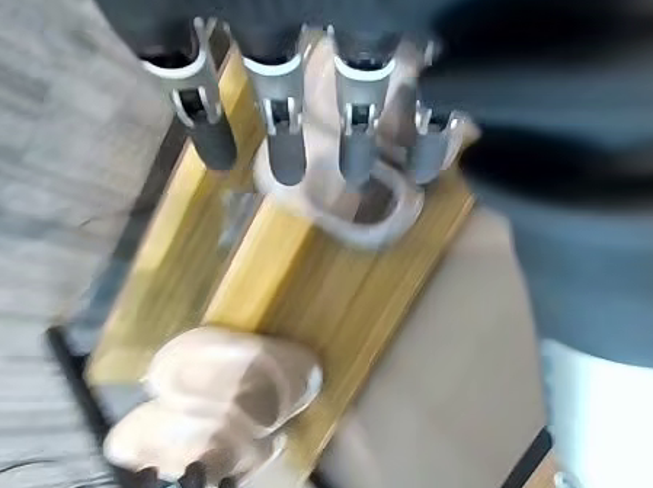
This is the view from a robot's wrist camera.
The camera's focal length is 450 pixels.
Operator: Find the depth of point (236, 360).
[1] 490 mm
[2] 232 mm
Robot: [1]
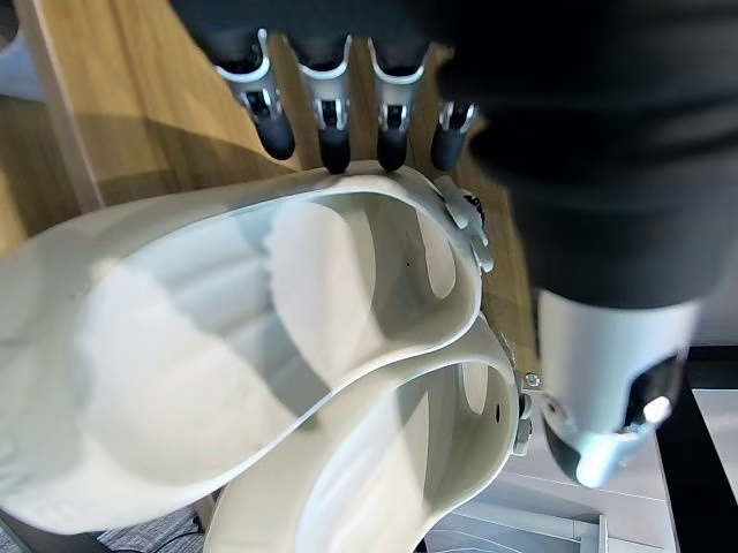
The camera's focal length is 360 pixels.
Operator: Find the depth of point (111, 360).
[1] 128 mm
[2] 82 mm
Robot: [1]
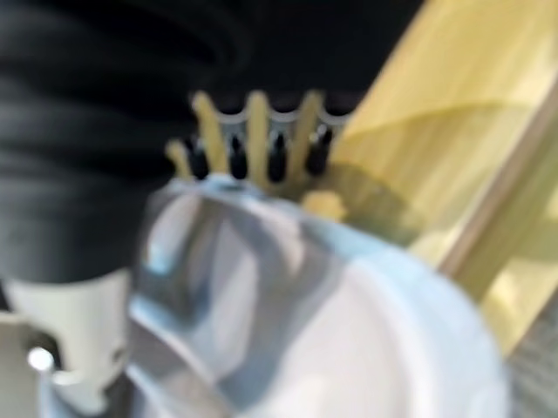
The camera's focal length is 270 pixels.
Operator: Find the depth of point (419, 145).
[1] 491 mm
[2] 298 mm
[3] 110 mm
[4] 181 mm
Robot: [3]
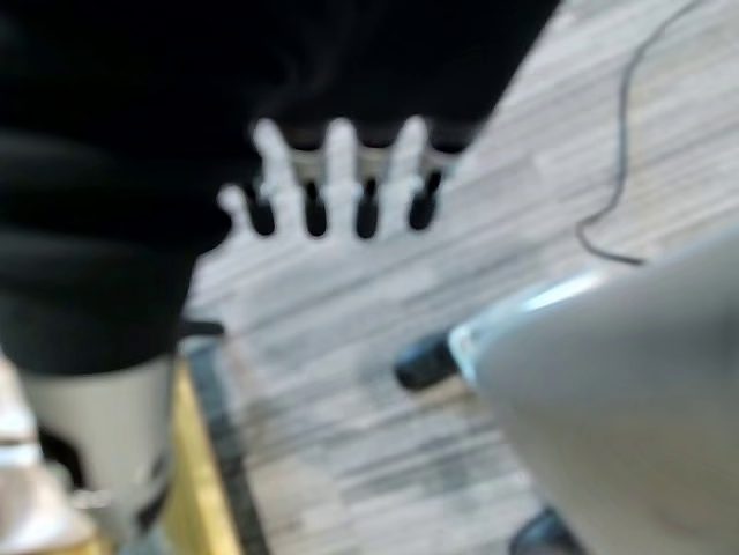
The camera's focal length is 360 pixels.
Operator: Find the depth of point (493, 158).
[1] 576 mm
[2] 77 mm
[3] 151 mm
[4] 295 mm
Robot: [1]
